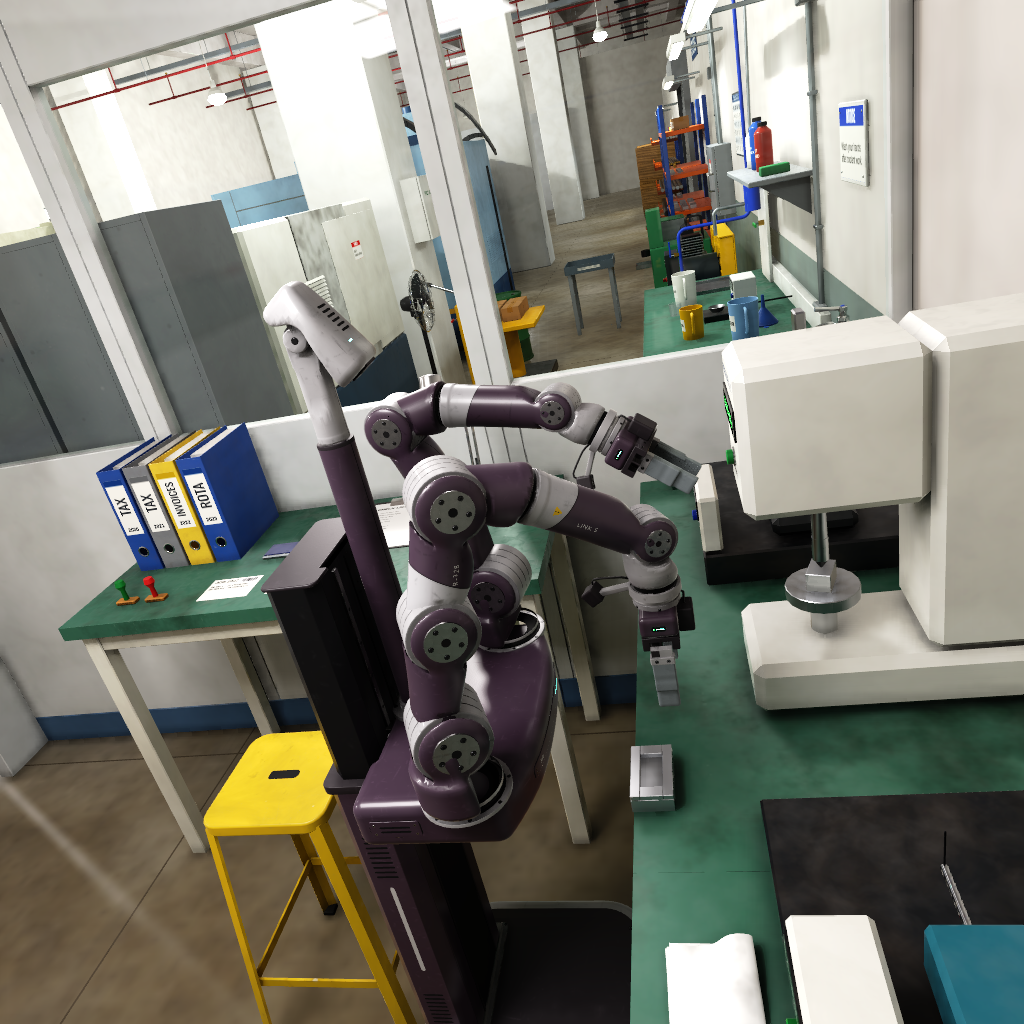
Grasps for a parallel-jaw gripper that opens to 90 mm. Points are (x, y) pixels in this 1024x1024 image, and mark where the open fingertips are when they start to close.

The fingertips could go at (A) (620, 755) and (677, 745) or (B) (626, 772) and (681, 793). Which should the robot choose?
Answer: B

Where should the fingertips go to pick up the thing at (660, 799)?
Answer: [[625, 783], [681, 780]]

